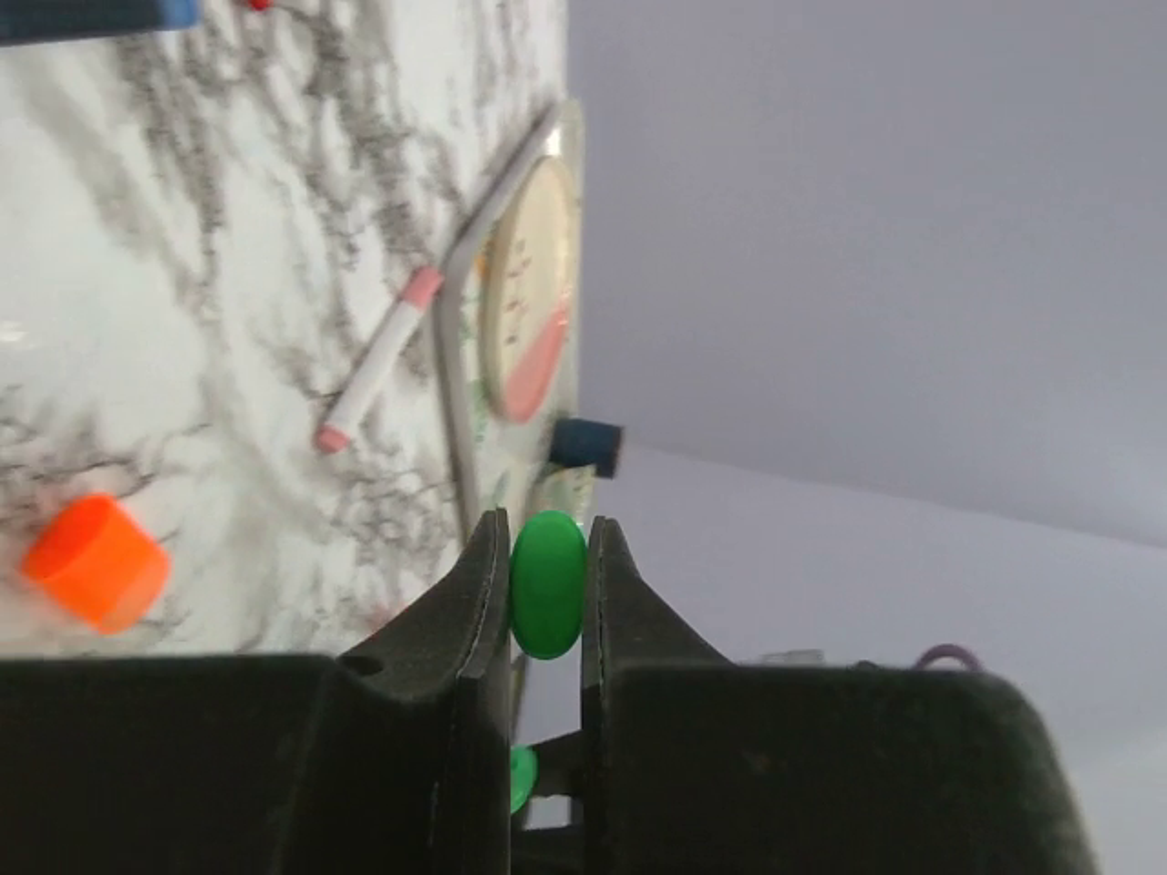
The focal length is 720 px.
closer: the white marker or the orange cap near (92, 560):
The orange cap.
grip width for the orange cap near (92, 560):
3.3 cm.
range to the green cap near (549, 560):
12.1 cm.
